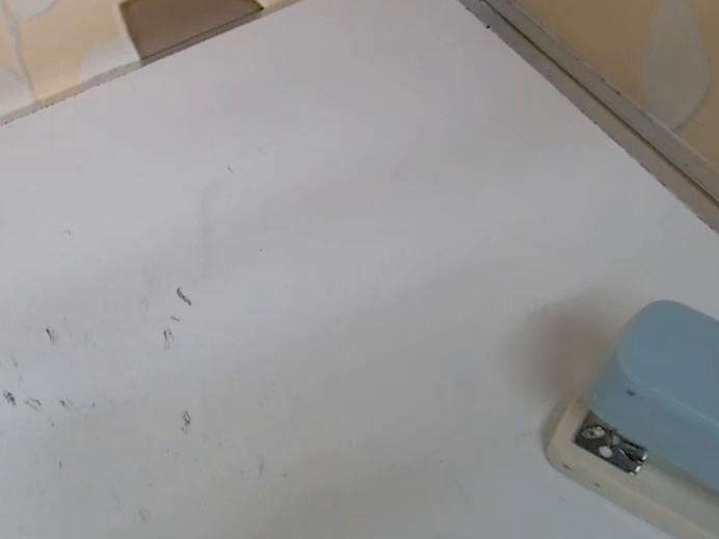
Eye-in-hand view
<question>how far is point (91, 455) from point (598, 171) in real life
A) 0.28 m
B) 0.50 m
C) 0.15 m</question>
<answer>A) 0.28 m</answer>
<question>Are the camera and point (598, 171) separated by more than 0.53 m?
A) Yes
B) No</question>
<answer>B) No</answer>
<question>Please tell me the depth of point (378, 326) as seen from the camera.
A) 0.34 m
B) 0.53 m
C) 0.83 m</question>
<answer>A) 0.34 m</answer>
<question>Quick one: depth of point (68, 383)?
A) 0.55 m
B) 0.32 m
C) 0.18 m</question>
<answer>B) 0.32 m</answer>
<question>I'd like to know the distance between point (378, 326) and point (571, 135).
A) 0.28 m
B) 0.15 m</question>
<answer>B) 0.15 m</answer>
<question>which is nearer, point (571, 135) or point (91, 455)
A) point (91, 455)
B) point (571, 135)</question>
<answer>A) point (91, 455)</answer>
